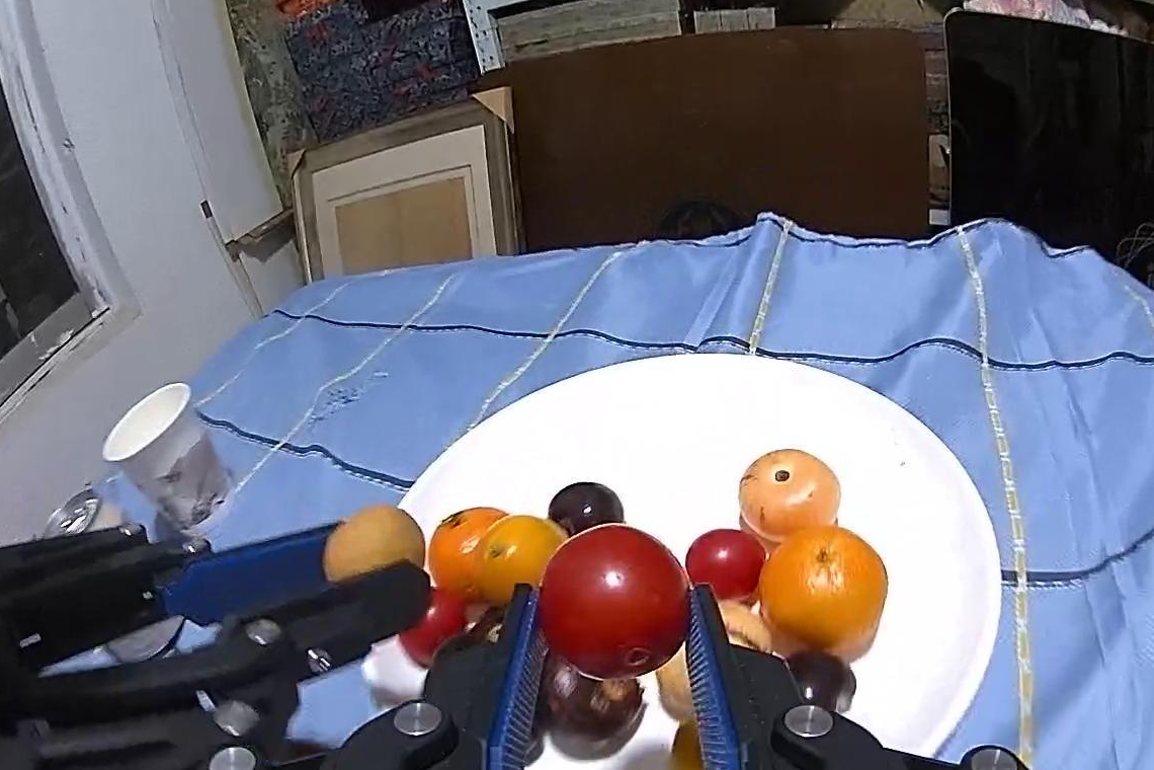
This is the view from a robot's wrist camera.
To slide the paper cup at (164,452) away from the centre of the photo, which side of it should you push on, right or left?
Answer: Right
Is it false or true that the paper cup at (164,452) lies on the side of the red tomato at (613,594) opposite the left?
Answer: False
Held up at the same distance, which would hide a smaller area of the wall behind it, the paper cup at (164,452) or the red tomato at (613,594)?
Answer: The red tomato
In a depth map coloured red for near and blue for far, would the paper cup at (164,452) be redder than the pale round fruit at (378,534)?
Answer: No
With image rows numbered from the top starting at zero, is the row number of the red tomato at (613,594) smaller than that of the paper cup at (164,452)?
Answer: No
